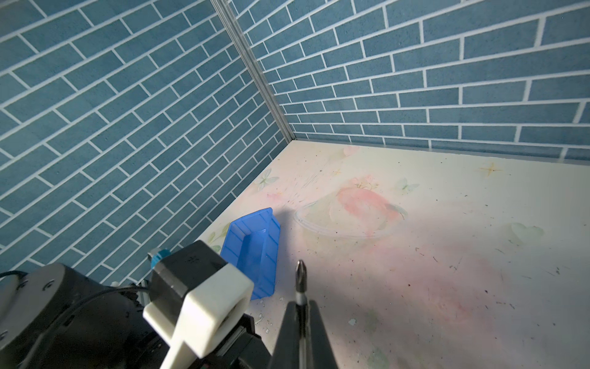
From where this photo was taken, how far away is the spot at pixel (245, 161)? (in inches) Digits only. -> 33
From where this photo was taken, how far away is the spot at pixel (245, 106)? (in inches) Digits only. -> 31
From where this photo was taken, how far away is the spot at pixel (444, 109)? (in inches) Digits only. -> 18
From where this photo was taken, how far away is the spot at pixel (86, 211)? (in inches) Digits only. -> 22
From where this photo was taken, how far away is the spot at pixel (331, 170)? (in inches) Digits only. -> 25
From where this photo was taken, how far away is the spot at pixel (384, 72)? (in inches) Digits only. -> 19
